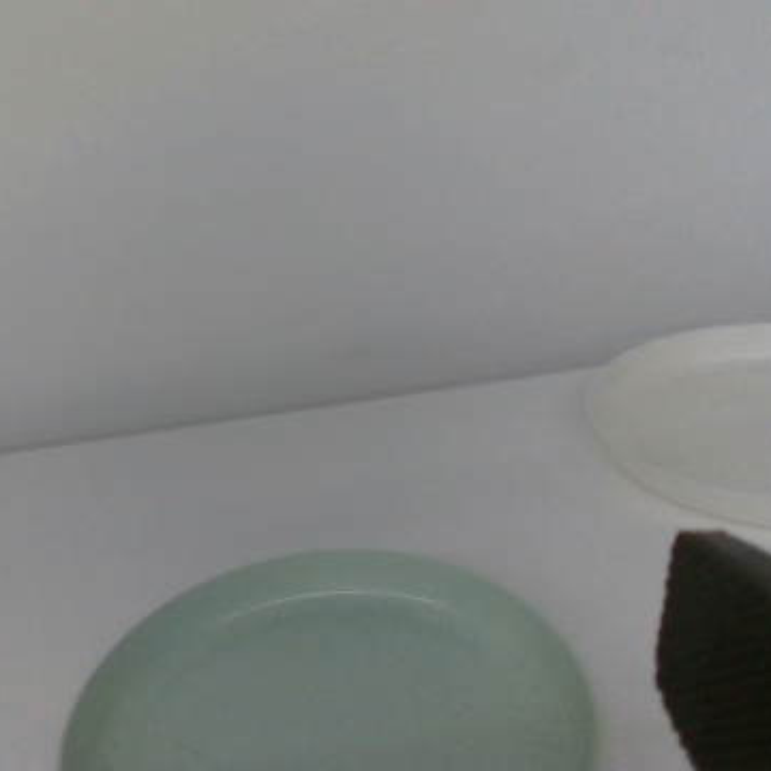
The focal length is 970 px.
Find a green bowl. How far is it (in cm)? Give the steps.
Position in the image: (335, 662)
Edge pixels: (106, 660), (575, 660)
Apparent span = 575 - 106 = 469 px
Real span: about 18.2 cm
Depth = focal length * real span / apparent span = 970 * 18.2 / 469 = 37.6 cm
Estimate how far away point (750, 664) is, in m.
0.099
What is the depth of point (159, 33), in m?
0.539
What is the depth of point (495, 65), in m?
0.554
